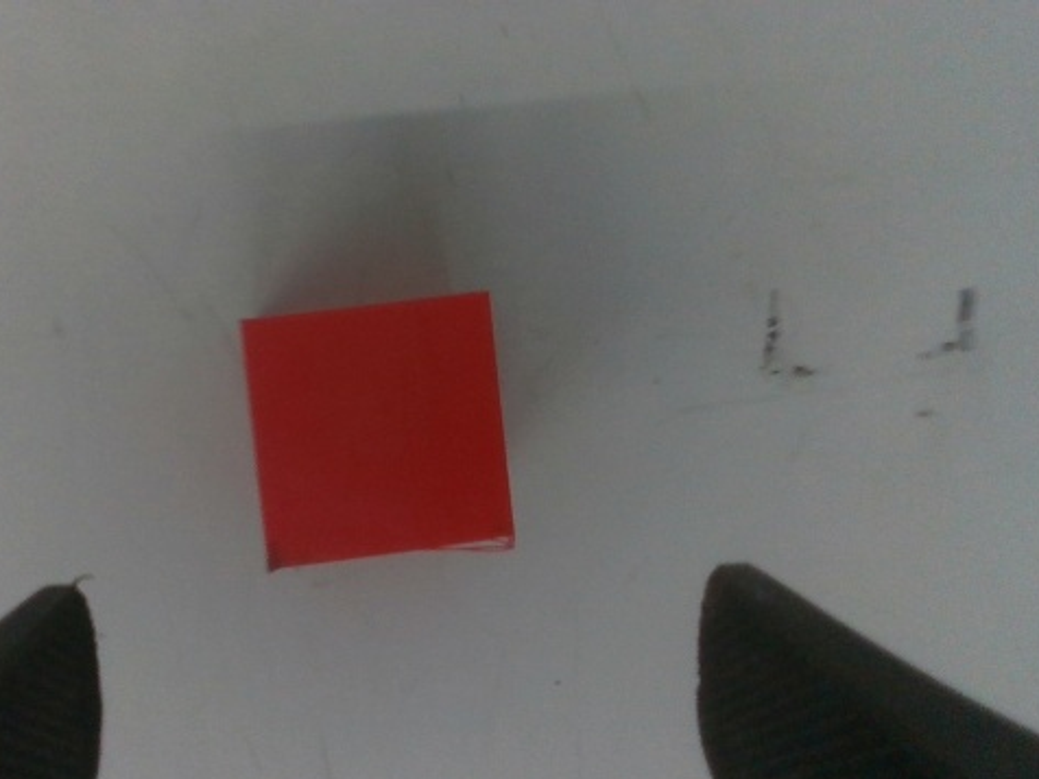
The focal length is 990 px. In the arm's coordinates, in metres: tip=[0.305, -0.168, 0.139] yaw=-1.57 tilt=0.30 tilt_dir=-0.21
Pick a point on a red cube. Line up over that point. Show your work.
Red cube: pixel (374, 428)
Spot straight below the gripper: (375, 515)
Error right in the image ≈ 0.000 m
Error up in the image ≈ 0.017 m
Image right, in the arm's axes = (cos(yaw), sin(yaw)) = (cos(-1.57), sin(-1.57)) = (0.001, -1.000)
Image up, in the arm's axes = (-sin(yaw), cos(yaw)) = (1.000, 0.001)
Move = error right * image right + error up * image up = 0.000 * (0.001, -1.000) + 0.017 * (1.000, 0.001) = (0.017, 0.000) m
New position = tip + move = (0.305, -0.168) + (0.017, 0.000) = (0.322, -0.168) m
Length of the move = sqrt(0.017^2 + 0.000^2) = 0.017 m
Lined up before moving (within 0.02 m)? 0.017 < 0.02, so yes
